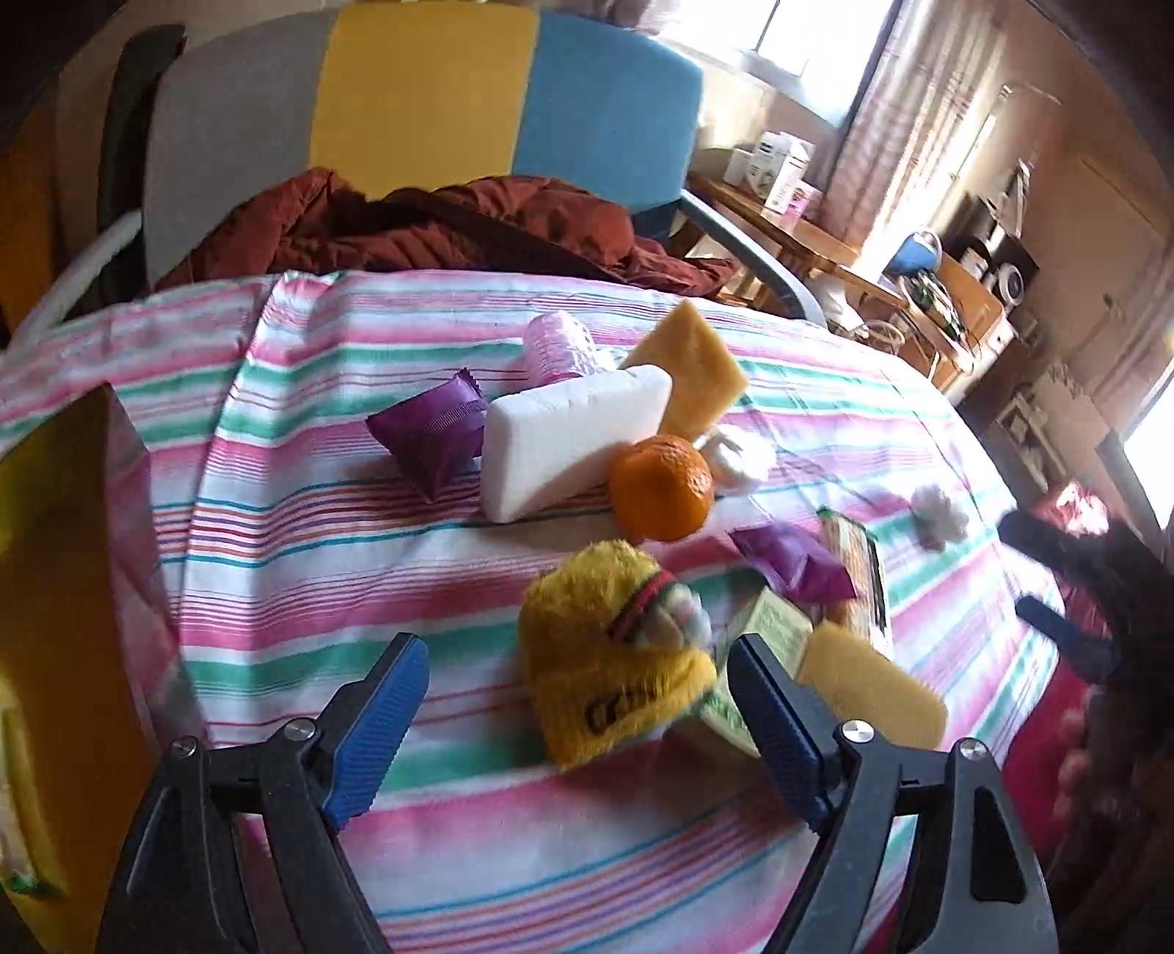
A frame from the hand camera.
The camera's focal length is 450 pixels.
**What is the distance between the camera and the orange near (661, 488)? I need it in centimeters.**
roughly 19.4 cm

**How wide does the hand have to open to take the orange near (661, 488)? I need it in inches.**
roughly 1.9 in

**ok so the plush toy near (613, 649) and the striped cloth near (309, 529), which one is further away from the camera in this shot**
the striped cloth

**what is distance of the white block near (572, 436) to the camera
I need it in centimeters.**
roughly 18.7 cm

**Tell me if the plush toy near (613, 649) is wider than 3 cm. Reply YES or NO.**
YES

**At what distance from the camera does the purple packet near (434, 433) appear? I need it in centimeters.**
roughly 18.8 cm

